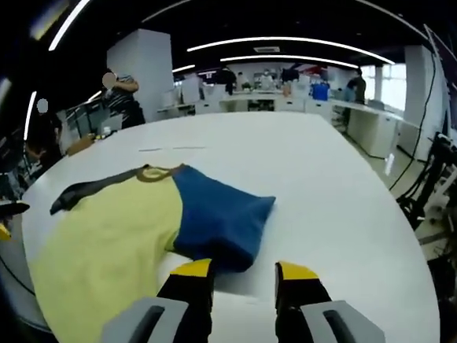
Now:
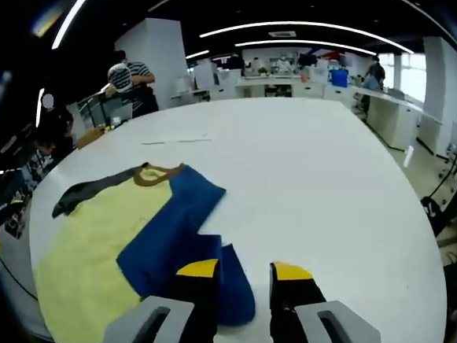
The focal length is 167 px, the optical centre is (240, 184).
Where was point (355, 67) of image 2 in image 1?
[337, 81]
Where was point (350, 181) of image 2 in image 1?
[324, 174]
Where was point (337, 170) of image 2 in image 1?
[313, 166]
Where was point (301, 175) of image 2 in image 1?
[283, 170]
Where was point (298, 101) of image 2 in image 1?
[282, 115]
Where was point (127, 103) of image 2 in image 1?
[116, 114]
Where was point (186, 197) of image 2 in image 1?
[190, 188]
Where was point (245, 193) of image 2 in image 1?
[239, 184]
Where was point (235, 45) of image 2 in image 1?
[220, 60]
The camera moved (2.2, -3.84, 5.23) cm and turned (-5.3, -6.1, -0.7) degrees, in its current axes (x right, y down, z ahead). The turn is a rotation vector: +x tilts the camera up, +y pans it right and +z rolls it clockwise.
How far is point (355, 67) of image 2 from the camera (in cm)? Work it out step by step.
Match in image 1: (337, 81)
Lens distortion: too large to triangulate
Depth by eye ≈ 296.7 cm
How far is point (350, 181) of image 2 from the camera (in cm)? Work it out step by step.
Match in image 1: (324, 174)
Lens distortion: too large to triangulate
Depth by eye ≈ 21.5 cm
